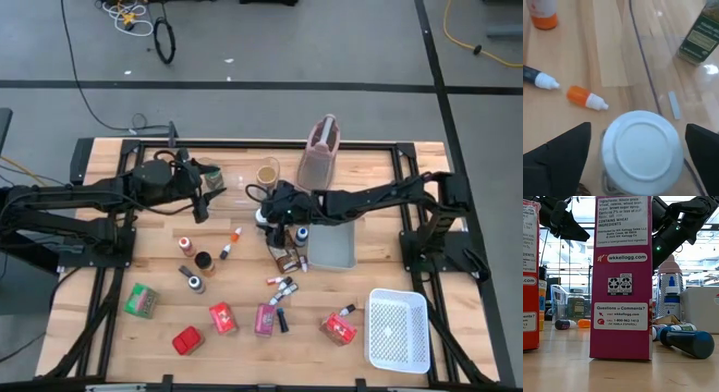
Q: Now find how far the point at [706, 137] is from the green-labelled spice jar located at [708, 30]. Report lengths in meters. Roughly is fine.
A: roughly 0.18 m
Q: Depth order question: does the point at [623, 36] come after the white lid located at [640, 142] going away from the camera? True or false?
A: true
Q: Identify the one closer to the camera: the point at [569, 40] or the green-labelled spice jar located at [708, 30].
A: the green-labelled spice jar located at [708, 30]
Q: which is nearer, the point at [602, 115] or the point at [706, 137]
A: the point at [706, 137]
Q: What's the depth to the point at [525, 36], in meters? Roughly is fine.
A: roughly 0.25 m
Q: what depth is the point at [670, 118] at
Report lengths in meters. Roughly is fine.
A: roughly 0.22 m
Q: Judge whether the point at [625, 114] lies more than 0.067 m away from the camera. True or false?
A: true
